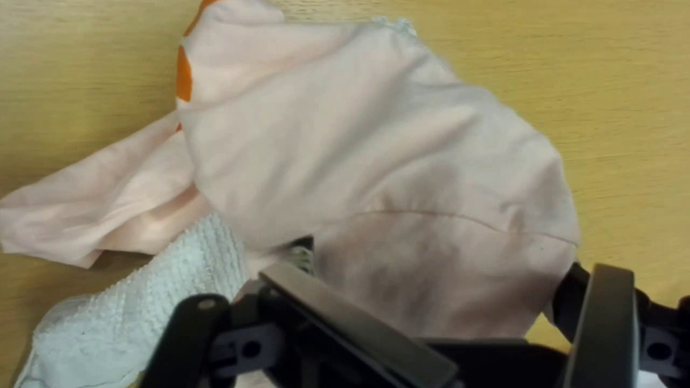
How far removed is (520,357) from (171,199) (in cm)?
18.6

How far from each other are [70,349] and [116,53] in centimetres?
15.6

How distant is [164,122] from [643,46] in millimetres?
367

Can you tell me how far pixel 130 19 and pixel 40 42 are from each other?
46 millimetres

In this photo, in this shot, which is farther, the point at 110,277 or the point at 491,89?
the point at 491,89

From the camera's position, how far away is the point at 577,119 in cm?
31.6

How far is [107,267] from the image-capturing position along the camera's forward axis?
0.761 ft

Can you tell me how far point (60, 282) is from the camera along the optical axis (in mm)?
226

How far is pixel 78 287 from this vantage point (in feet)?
0.75

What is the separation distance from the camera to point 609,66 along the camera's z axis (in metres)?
0.32

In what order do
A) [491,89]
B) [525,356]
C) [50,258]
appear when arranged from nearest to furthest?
[525,356]
[50,258]
[491,89]

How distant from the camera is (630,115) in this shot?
1.087ft

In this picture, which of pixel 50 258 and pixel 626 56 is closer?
pixel 50 258

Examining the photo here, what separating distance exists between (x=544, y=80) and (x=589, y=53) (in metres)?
0.05

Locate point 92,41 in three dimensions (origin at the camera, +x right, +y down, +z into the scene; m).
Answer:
(-0.135, -0.082, 0.211)

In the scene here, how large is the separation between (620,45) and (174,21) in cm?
32.8

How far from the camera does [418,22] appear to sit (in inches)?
10.37

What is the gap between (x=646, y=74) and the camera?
0.33 m

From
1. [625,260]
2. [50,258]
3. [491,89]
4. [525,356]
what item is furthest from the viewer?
[625,260]

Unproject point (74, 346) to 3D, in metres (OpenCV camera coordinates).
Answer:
(-0.135, 0.074, 0.196)

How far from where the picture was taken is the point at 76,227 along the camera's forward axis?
0.20 metres

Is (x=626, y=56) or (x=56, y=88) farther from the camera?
(x=626, y=56)

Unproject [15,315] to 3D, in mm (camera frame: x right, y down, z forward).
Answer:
(-185, 67, 222)
